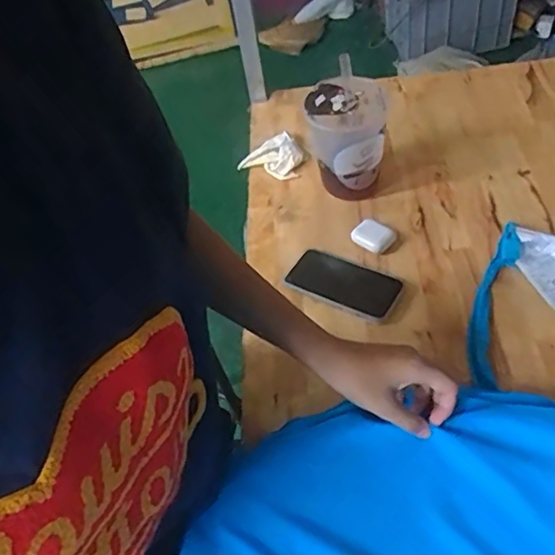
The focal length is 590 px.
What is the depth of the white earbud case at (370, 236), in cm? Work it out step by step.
Edge pixels: (355, 226), (391, 246)
Actual size ≈ 5.5 cm
Size in the image = sqrt((391 - 355)^2 + (246 - 226)^2) = 41 px
Distance = focal length * actual size / size in the image = 590 * 5.5 / 41 = 79.1 cm
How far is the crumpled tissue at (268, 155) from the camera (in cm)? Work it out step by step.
Edge pixels: (241, 161), (303, 161)
Actual size ≈ 9.7 cm
Size in the image = 303 - 241 = 62 px
Distance = focal length * actual size / size in the image = 590 * 9.7 / 62 = 92.3 cm
